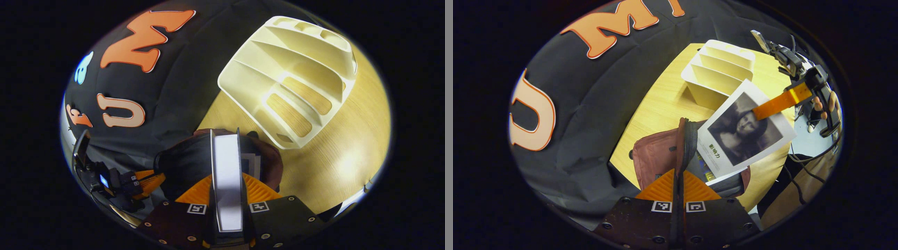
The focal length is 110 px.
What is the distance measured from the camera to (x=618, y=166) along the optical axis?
52.0 centimetres

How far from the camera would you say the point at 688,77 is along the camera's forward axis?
1.183 feet

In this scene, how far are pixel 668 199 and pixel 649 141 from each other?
0.999 ft

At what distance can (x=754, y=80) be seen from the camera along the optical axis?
42.2 cm

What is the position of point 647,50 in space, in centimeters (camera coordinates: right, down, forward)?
(-12.9, -39.8, 38.5)

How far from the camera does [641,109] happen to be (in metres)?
0.58

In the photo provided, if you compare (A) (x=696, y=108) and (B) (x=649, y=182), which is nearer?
(B) (x=649, y=182)

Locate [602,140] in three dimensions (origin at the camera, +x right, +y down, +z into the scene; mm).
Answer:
(-329, 69, 423)

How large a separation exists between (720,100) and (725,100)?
0.02 meters

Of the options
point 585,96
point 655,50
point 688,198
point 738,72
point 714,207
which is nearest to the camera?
point 714,207

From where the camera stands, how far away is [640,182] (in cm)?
33.0

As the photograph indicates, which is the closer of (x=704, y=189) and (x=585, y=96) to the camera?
(x=704, y=189)

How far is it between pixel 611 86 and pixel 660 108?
0.892ft

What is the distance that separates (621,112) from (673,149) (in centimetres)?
31.6

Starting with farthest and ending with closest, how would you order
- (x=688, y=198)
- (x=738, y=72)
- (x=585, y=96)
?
1. (x=738, y=72)
2. (x=585, y=96)
3. (x=688, y=198)

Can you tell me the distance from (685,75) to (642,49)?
25.4cm

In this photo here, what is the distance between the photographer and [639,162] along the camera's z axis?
358 mm

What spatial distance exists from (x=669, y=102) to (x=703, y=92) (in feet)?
0.74

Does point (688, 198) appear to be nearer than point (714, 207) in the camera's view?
No

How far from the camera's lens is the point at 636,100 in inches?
21.32

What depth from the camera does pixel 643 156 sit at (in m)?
0.36

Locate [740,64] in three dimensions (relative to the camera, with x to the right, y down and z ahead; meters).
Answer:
(0.304, -0.332, 0.377)

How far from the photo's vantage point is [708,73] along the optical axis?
0.35 m
